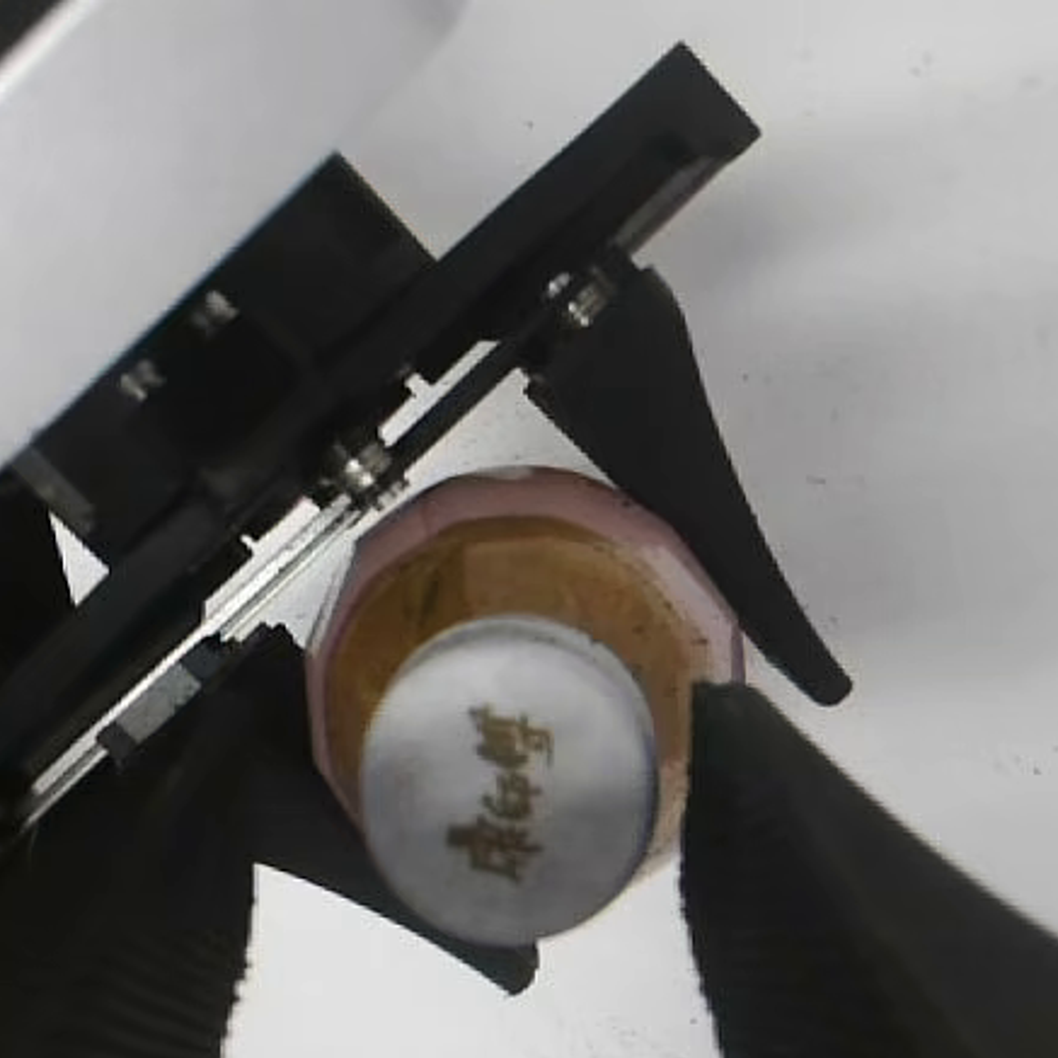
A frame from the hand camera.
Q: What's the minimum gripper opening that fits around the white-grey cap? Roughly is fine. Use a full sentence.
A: The physical width of the white-grey cap comes out to 3 centimetres.
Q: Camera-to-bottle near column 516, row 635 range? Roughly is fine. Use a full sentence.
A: Seen from the camera, the bottle near column 516, row 635 lies at a depth of 12 centimetres.
